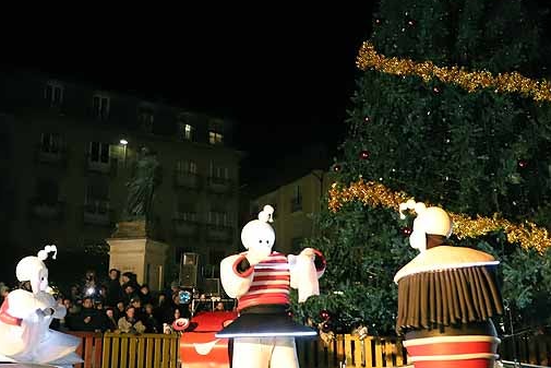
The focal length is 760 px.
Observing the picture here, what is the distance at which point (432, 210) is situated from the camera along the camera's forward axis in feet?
21.8

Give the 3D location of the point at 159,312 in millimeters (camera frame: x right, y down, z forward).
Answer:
(-2541, 2802, 16692)

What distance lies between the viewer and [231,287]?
7.13 metres

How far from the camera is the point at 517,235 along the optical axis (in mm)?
11326

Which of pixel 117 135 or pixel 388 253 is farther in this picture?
pixel 117 135

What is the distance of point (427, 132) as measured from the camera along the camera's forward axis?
40.5 feet

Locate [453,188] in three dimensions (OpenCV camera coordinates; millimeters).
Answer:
(2795, 54, 12176)

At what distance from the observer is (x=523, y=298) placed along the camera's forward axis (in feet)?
36.2

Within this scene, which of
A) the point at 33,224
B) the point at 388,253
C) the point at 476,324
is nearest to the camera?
the point at 476,324

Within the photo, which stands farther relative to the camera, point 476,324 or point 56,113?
point 56,113

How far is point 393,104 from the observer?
40.7ft

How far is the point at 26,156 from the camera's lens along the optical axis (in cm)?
4580

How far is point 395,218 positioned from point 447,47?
301 centimetres

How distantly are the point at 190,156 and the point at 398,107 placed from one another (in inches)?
1563

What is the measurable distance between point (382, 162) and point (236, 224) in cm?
4209

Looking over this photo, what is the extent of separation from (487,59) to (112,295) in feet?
30.6

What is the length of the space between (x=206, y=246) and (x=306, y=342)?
36.8 meters

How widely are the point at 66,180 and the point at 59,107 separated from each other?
15.3 feet

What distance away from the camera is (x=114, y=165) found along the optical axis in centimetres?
4841

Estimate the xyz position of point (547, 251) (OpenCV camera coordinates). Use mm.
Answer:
(3884, 951, 11235)

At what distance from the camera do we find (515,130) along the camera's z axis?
1203 cm

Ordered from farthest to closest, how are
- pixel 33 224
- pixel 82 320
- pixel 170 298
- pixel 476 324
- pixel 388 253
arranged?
pixel 33 224 > pixel 170 298 > pixel 82 320 > pixel 388 253 > pixel 476 324
